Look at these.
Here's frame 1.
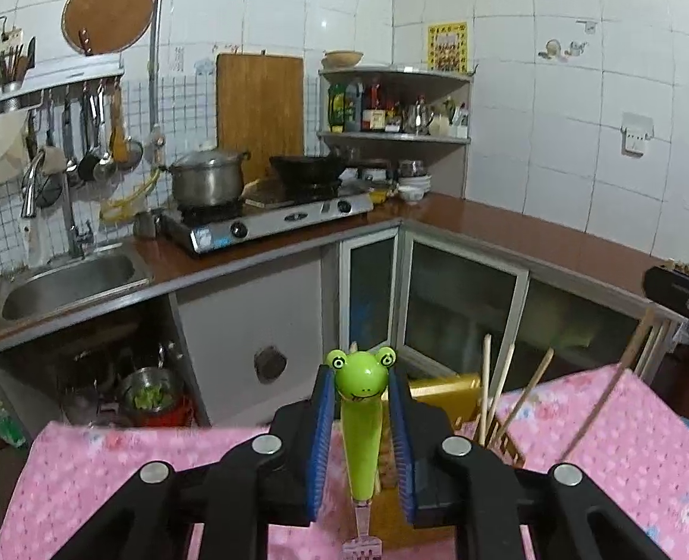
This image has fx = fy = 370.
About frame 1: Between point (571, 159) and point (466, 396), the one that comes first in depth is point (466, 396).
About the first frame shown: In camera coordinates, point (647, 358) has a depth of 80.9 centimeters.
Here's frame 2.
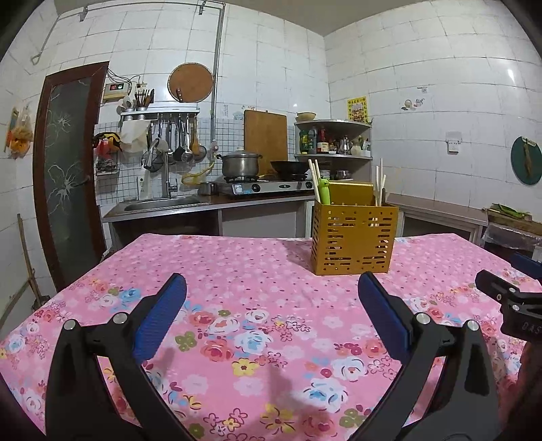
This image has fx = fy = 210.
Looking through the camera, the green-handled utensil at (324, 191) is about 39.0 centimeters away.
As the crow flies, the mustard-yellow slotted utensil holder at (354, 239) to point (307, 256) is 12.5 centimeters.
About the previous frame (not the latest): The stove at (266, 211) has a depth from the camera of 113.5 centimeters.
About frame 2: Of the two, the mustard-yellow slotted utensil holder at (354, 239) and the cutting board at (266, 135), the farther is the cutting board.
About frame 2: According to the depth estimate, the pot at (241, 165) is 128.8 centimeters from the camera.
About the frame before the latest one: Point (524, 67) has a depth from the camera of 133.9 centimeters.
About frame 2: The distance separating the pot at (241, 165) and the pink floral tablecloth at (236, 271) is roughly 101.8 centimeters.
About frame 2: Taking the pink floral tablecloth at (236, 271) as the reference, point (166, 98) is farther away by 88.3 centimeters.
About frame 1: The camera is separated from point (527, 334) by 117.0 centimeters.
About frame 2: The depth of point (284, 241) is 52.4 centimeters.
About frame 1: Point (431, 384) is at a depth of 32.2 centimeters.
